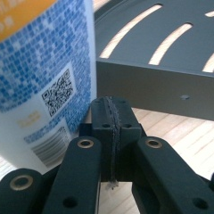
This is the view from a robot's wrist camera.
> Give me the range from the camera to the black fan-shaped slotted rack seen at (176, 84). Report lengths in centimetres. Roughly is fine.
It's roughly 11 centimetres from the lens.
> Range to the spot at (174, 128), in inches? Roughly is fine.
It's about 5 inches away.
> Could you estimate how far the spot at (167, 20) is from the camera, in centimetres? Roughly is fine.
I'd say 19 centimetres.
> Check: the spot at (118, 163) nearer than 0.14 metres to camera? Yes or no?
Yes
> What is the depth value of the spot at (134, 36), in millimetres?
About 182 millimetres.
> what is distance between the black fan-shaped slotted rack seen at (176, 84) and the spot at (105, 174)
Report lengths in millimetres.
Just about 65 millimetres.
